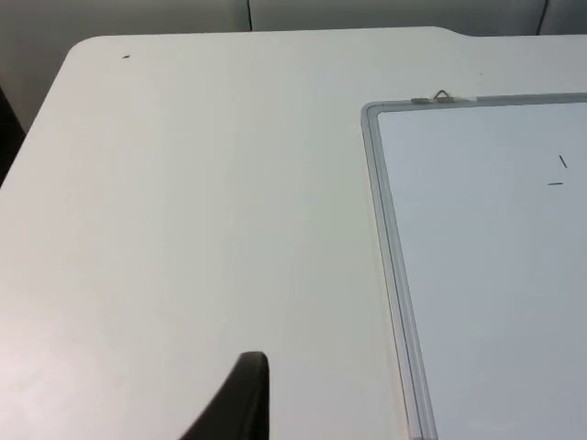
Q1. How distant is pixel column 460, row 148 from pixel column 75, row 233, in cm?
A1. 38.0 cm

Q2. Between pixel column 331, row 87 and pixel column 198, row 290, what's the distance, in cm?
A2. 31.6 cm

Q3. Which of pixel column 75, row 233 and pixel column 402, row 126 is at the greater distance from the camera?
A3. Pixel column 402, row 126

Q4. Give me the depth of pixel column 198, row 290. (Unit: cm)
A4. 46.8 cm

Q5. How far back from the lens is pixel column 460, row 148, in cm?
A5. 56.9 cm

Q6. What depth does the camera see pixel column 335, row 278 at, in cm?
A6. 47.3 cm

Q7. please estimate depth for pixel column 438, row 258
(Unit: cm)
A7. 47.7 cm

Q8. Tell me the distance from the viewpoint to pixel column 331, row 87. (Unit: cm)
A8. 66.2 cm

